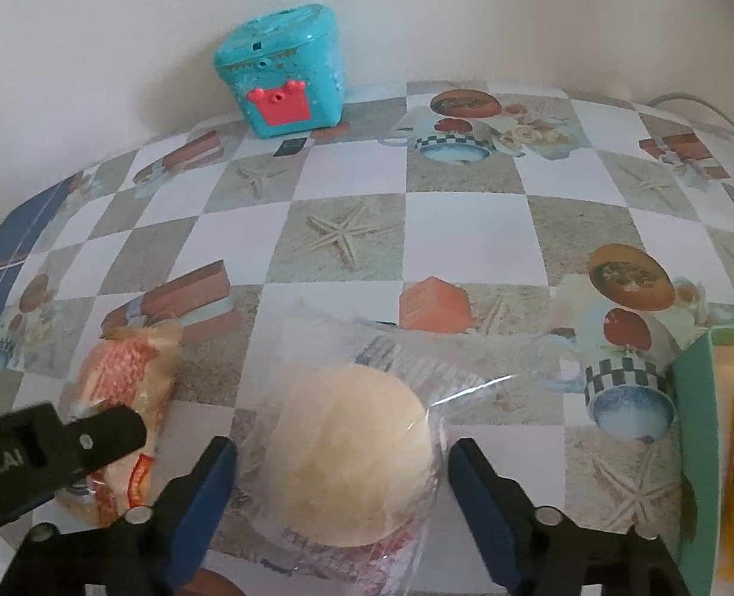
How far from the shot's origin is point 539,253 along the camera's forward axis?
0.531 feet

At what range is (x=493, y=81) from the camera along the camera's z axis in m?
0.262

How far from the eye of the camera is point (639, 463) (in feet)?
0.336

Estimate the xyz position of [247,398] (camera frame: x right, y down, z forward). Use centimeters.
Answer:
(-5.0, 4.1, 14.3)

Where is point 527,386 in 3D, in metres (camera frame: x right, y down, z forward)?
(0.062, 0.032, 0.128)

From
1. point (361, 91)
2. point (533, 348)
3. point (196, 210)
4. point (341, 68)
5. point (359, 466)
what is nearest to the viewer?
point (359, 466)

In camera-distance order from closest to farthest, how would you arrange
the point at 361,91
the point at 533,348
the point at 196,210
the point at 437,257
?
the point at 533,348, the point at 437,257, the point at 196,210, the point at 361,91

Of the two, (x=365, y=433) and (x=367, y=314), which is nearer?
(x=365, y=433)

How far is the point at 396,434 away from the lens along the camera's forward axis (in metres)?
0.105

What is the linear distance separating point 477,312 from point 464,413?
44 millimetres

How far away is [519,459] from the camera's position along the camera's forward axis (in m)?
0.114

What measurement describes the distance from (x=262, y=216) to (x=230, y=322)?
0.072 m

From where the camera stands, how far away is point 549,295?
149mm

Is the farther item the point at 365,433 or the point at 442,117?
the point at 442,117

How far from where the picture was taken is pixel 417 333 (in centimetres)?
14.8

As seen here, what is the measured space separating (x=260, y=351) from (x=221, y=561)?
0.092 metres

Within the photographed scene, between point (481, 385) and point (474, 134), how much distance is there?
0.175 meters

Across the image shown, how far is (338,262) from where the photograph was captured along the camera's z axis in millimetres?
176

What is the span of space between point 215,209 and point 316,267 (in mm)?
97

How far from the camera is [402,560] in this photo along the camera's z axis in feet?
0.328

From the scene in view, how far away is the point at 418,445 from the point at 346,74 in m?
0.300

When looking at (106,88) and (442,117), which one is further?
(106,88)

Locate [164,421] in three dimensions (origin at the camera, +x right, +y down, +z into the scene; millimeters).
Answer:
(-92, 55, 142)
